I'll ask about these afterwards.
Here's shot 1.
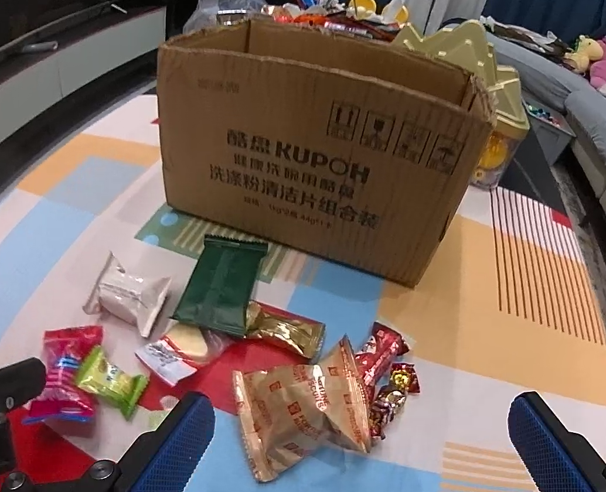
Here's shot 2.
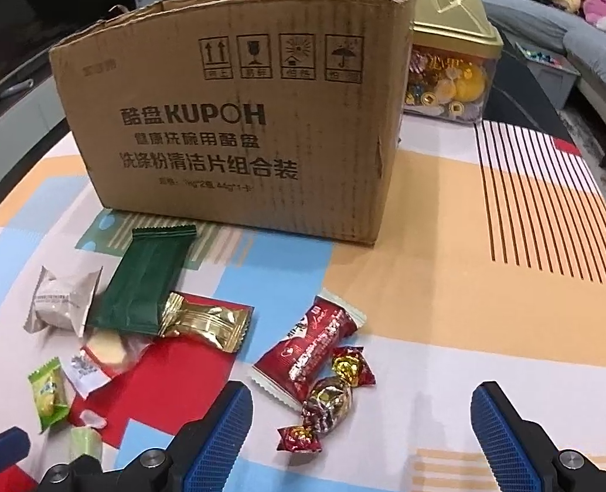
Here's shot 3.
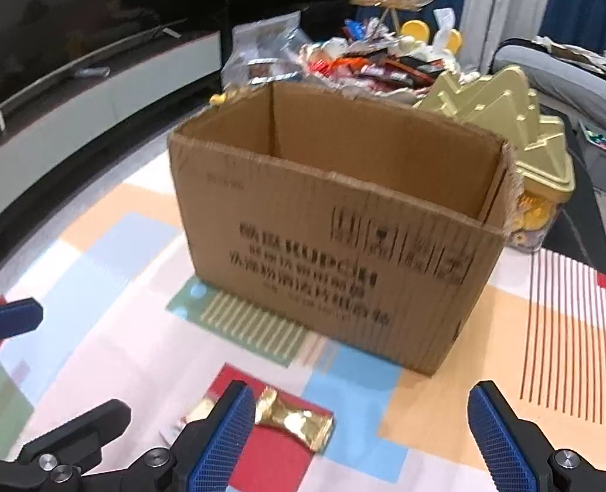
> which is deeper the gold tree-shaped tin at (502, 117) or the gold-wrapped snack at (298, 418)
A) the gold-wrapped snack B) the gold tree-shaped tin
B) the gold tree-shaped tin
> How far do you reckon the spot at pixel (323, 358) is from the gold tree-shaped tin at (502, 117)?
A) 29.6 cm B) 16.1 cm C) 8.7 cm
A) 29.6 cm
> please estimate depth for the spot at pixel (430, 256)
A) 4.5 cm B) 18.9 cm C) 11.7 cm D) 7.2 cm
B) 18.9 cm
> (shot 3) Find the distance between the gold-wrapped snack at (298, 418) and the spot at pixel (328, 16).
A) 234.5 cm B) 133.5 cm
A) 234.5 cm
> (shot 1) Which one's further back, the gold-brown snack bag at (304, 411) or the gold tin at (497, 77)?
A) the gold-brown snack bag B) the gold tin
B) the gold tin
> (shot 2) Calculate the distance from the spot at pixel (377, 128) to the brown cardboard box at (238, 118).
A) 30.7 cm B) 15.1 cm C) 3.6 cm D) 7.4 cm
D) 7.4 cm
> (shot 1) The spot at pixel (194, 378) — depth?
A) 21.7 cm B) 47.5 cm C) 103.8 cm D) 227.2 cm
A) 21.7 cm
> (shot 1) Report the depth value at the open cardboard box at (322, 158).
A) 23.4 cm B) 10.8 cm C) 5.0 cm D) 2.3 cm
A) 23.4 cm
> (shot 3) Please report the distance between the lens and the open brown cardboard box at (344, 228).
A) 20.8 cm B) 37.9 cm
A) 20.8 cm
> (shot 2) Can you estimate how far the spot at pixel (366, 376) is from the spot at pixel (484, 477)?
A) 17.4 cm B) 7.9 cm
B) 7.9 cm
